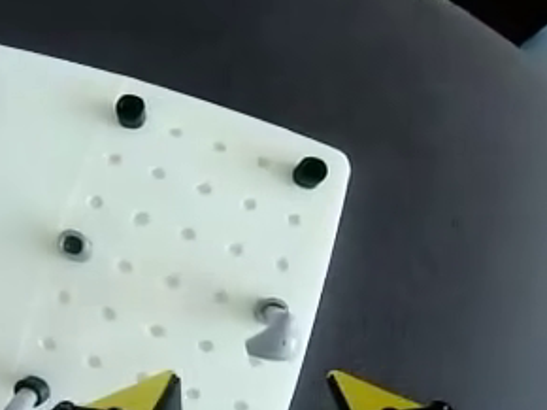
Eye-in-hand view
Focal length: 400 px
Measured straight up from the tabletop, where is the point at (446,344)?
0.0 centimeters

